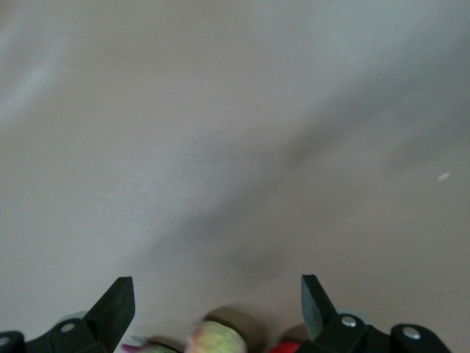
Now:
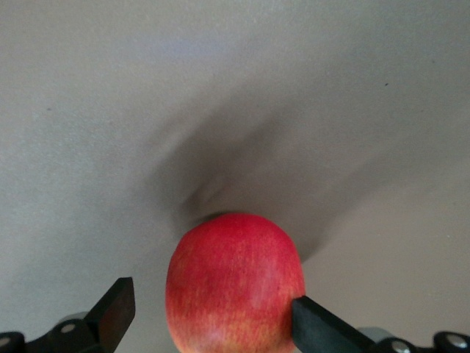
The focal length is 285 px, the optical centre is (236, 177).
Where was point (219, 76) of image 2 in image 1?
[306, 261]
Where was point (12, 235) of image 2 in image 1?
[186, 311]
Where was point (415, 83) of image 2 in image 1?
[418, 282]
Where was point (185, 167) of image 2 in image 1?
[281, 298]
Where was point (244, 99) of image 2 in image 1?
[317, 273]
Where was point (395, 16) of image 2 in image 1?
[404, 249]
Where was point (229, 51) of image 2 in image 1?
[313, 252]
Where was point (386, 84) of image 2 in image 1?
[399, 279]
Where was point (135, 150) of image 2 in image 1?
[257, 285]
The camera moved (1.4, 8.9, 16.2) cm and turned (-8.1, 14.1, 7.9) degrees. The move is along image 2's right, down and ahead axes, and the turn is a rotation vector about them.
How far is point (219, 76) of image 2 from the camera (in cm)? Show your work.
Match in image 1: (306, 261)
Lens distortion: small
Without the rotation = (306, 261) rotated by (8.1, -14.1, -7.9) degrees = (241, 212)
Disparity in y = 212 - 76 = 136 px
Pixels from centre = 212 - 177 = 35 px
Depth = (focal length × move down - pixels from centre × move ahead) / disparity = (285 × 8.9 - 35 × 16.2) / 136 = (2536.5 - 567) / 136 = 1969.5 / 136 = 14.5 cm
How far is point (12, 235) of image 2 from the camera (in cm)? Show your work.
Match in image 1: (186, 311)
Lens distortion: small
Without the rotation = (186, 311) rotated by (8.1, -14.1, -7.9) degrees = (131, 282)
Disparity in x = 131 - 12 = 119 px
Pixels from centre = 131 - 236 = -105 px
Depth = (focal length × move right - pixels from centre × move ahead) / disparity = (285 × 1.4 - (-105) × 16.2) / 119 = (399 - (-1701)) / 119 = 2100 / 119 = 17.6 cm
